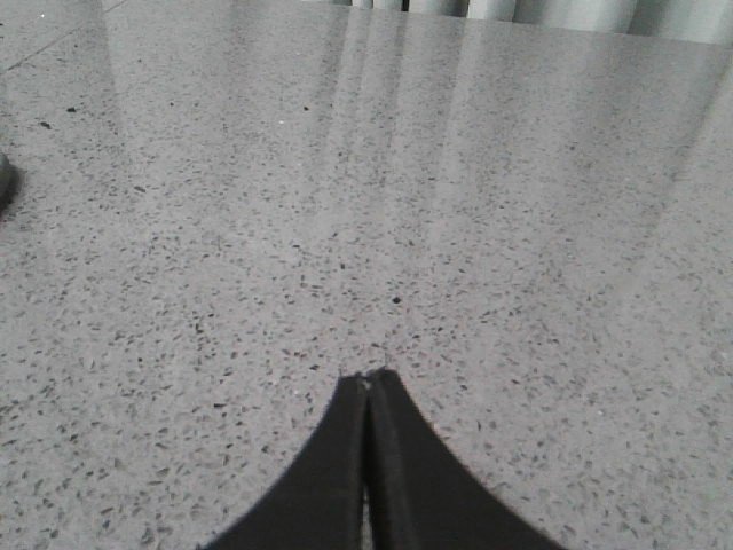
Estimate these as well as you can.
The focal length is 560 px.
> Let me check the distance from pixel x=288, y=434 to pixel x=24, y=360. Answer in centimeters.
About 8.4 centimeters.
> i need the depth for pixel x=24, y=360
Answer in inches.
About 6.7 inches.
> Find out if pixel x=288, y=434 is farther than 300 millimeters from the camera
No.
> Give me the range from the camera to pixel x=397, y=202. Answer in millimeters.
About 261 millimeters.
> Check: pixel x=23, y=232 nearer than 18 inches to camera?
Yes.
